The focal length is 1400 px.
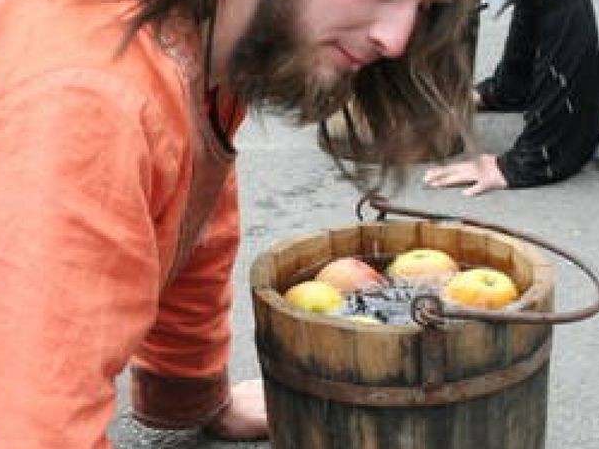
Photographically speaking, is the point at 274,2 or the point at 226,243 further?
the point at 226,243

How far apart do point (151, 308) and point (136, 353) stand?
81cm

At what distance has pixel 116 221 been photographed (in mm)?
1564

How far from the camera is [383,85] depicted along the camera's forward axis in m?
2.03

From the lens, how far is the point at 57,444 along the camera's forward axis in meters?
1.58

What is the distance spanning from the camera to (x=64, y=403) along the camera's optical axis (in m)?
1.58

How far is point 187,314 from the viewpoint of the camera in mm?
2387

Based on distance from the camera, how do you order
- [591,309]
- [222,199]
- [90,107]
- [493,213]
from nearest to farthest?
[90,107]
[591,309]
[222,199]
[493,213]

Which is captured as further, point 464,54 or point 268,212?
point 268,212

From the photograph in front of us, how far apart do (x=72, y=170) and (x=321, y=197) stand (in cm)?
233

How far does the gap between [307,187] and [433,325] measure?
208 cm

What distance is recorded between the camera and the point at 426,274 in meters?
2.12

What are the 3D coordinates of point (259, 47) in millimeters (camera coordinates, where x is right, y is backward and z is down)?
(-49, -1723, -218)

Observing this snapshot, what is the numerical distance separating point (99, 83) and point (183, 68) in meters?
0.14

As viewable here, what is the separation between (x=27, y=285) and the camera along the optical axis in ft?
5.05

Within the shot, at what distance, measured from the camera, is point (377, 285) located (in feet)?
6.92

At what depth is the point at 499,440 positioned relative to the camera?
6.59 feet

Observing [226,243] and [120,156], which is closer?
[120,156]

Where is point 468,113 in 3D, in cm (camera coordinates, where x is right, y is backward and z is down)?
(26, -220, -17)

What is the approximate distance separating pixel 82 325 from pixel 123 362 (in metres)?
0.11

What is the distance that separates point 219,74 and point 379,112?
354mm

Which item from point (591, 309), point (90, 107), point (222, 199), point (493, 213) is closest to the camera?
point (90, 107)

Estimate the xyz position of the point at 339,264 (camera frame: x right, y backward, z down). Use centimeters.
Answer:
(6, -214, 6)
